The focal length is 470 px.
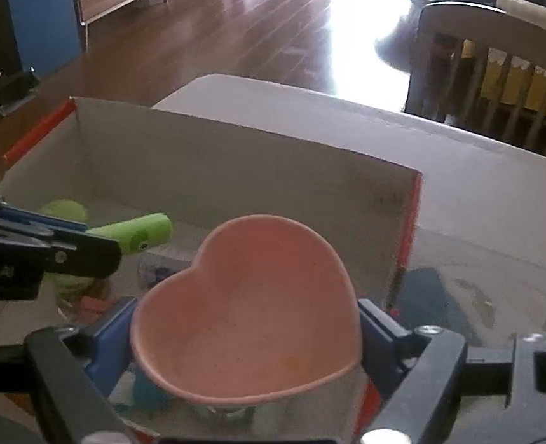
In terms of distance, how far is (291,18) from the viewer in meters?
2.720

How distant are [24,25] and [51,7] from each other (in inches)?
7.48

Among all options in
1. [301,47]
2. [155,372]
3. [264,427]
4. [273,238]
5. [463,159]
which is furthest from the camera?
[301,47]

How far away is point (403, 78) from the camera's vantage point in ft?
7.249

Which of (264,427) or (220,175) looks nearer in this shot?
(264,427)

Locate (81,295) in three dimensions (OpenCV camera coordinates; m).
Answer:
(-0.137, 0.054, 0.319)

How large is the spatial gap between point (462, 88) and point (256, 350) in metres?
1.948

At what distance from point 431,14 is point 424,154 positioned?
1.706 ft

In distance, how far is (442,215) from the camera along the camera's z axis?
1.394ft

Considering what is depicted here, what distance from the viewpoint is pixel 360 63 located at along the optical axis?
2.310 m

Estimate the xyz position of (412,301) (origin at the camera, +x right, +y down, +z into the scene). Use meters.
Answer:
(0.109, 0.063, 0.356)

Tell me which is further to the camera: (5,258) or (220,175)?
(220,175)

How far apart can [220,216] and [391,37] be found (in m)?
2.537

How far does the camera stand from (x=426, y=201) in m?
0.439

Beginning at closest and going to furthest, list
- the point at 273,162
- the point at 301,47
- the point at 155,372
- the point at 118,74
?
the point at 155,372 < the point at 273,162 < the point at 118,74 < the point at 301,47

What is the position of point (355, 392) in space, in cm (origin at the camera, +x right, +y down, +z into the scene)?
(5.4, 11.0, 29.0)

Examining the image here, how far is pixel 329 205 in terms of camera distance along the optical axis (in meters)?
0.342

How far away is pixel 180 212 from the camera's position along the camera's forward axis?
1.304 ft

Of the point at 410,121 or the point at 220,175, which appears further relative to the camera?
the point at 410,121

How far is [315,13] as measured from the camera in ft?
9.226

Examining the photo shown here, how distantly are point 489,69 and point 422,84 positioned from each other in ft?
3.025

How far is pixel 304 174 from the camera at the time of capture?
1.090 feet

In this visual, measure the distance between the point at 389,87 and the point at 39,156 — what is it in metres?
2.049
